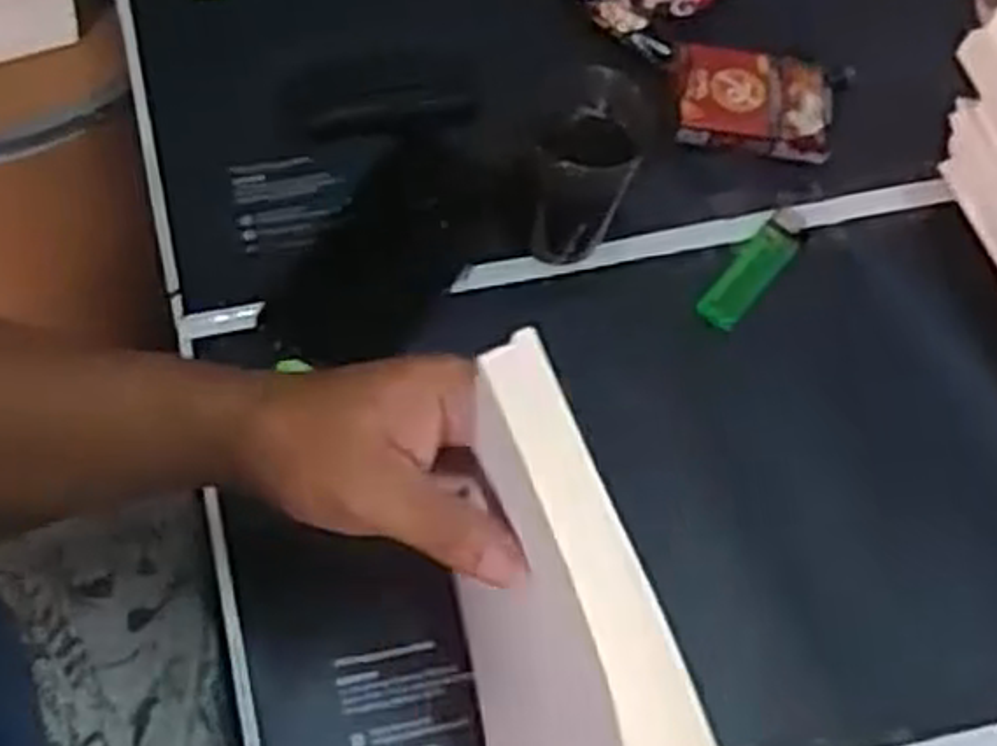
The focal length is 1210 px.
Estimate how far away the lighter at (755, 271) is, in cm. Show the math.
Opposite edges: (795, 219), (705, 323)
Real size ≈ 7.5 cm
Size in pixels = √((795 − 705)² + (323 − 219)²) = 138 px
Distance = focal length × real size / size in pixels = 1210 × 7.5 / 138 = 65.8 cm
